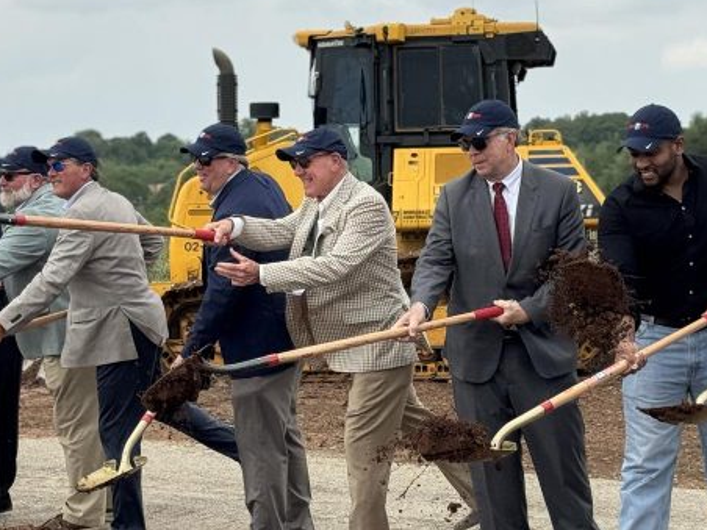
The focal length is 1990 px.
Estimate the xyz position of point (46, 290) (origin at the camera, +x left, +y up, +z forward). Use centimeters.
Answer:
(158, -13, 1033)

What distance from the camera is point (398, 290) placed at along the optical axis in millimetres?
9623

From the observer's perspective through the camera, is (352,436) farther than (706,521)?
No

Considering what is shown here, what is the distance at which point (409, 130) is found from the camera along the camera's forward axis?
1959 cm

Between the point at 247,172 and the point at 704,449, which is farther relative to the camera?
the point at 247,172

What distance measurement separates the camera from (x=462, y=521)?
425 inches

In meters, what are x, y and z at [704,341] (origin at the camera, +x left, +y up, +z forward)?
(-1.52, -0.33, 8.57)

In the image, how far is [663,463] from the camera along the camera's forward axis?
855 centimetres

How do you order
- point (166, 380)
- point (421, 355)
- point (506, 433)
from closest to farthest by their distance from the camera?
point (506, 433)
point (166, 380)
point (421, 355)

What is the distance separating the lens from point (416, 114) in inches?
773

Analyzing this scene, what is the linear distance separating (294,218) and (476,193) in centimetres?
116

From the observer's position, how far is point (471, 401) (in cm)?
896

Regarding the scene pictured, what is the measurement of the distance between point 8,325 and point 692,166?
394 cm

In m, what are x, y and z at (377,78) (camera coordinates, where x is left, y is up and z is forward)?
(-0.24, 1.82, 19.58)

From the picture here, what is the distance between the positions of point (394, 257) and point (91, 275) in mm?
1773

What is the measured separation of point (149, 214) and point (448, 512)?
64.1 feet

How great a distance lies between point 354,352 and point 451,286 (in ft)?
1.80

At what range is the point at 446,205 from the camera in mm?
9146

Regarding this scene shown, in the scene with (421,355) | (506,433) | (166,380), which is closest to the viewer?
(506,433)

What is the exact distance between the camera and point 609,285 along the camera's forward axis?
8.29 meters

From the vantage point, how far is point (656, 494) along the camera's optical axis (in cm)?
853

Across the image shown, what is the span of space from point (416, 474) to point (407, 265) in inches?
227
